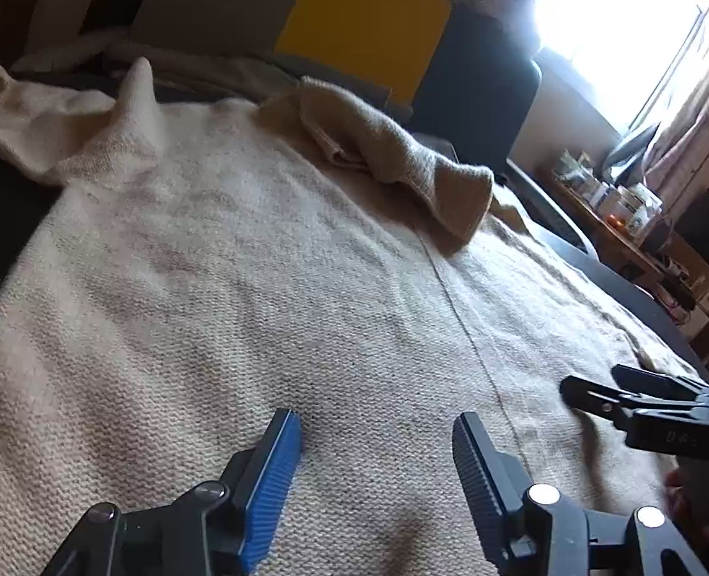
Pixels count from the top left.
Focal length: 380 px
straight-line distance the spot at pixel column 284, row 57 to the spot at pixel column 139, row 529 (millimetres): 873
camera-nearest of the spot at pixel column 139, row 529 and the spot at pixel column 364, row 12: spot at pixel column 139, row 529
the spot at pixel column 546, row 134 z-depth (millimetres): 1322
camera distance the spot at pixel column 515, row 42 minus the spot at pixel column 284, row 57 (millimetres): 175
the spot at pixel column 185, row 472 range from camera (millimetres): 110
